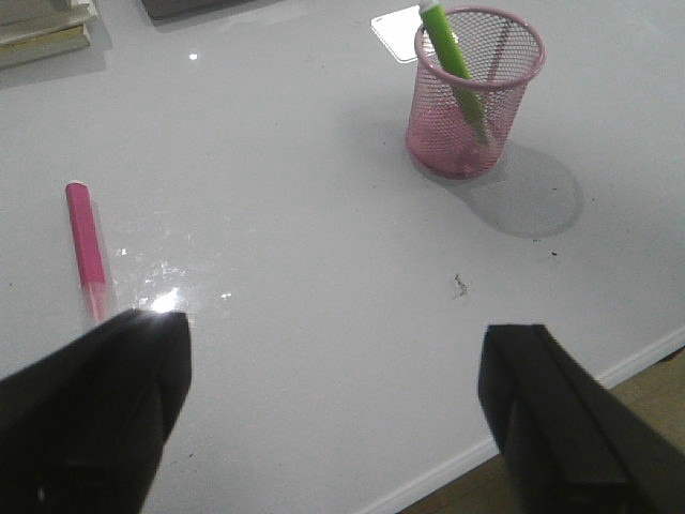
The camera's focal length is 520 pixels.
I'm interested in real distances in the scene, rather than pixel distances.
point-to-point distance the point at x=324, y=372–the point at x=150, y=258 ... 15 centimeters
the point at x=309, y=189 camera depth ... 42 centimeters
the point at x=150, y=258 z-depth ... 38 centimeters
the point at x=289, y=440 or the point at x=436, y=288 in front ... the point at x=289, y=440
